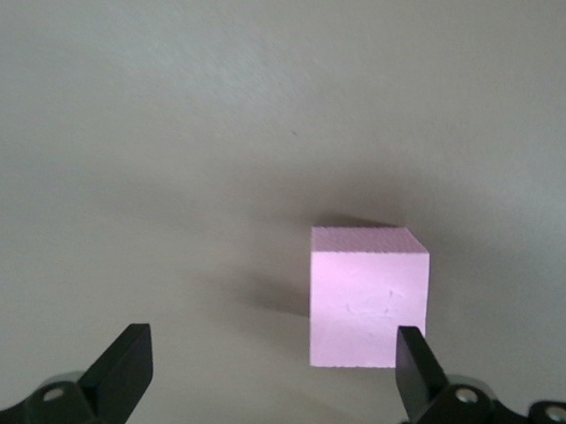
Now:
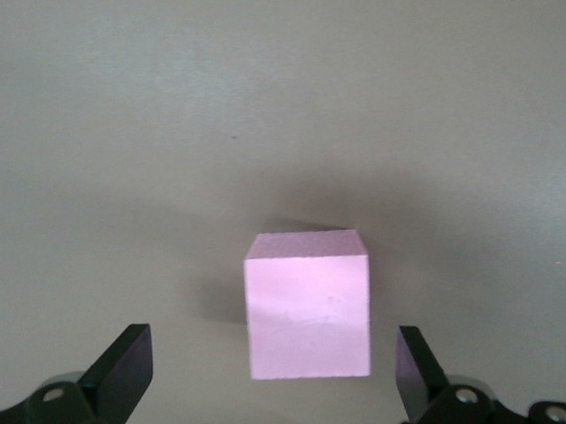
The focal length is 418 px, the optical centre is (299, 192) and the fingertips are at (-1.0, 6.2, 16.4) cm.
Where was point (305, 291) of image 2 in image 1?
[367, 285]
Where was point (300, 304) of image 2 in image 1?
[361, 297]
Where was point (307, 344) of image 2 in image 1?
[366, 335]
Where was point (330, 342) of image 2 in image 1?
[388, 335]
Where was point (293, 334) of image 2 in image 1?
[353, 325]
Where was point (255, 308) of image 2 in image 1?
[317, 299]
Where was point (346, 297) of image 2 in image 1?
[406, 293]
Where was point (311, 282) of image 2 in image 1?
[374, 277]
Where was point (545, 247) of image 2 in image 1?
out of view
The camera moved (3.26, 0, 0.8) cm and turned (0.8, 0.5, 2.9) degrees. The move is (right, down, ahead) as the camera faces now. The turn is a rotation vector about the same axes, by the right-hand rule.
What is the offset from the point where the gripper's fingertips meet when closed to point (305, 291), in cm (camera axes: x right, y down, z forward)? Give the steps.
Match in image 1: (367, 285)
Lens distortion: small
Corrected for the turn = (367, 285) rotated by (-0.8, -0.5, -2.9) degrees = (368, 288)
Disparity in x = 368 − 305 = 63 px
Pixels from centre = 368 − 299 = 69 px
Depth = (focal length × move right − pixels from centre × move ahead) ÷ disparity = (418 × 3.26 − 69 × 0.8) ÷ 63 = (1362.68 − 55.2) ÷ 63 = 1307.48 ÷ 63 = 20.8 cm
Right of the camera = (x − centre x) × depth ÷ focal length = (305 − 299) × 20.8 ÷ 418 = 0.3 cm
Down from the camera = (y − centre y) × depth ÷ focal length = (291 − 192) × 20.8 ÷ 418 = 4.9 cm
Offset = (right, down, depth) − fingertips = (0.3, 4.9, 20.8) − (-1.0, 6.2, 16.4) = (1.3, -1.3, 4.4) cm
If I closed now, would that point be between the fingertips? no
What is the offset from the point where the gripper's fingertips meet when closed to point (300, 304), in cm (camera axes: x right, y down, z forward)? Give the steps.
Match in image 1: (361, 297)
Lens distortion: small
Corrected for the turn = (361, 297) rotated by (-0.8, -0.5, -2.9) degrees = (363, 300)
Disparity in x = 363 − 300 = 63 px
Pixels from centre = 363 − 299 = 64 px
Depth = (focal length × move right − pixels from centre × move ahead) ÷ disparity = (418 × 3.26 − 64 × 0.8) ÷ 63 = (1362.68 − 51.2) ÷ 63 = 1311.48 ÷ 63 = 20.8 cm
Right of the camera = (x − centre x) × depth ÷ focal length = (300 − 299) × 20.8 ÷ 418 = 0.0 cm
Down from the camera = (y − centre y) × depth ÷ focal length = (304 − 192) × 20.8 ÷ 418 = 5.6 cm
Offset = (right, down, depth) − fingertips = (0.0, 5.6, 20.8) − (-1.0, 6.2, 16.4) = (1.0, -0.6, 4.4) cm
If I closed now, would that point be between the fingertips? no
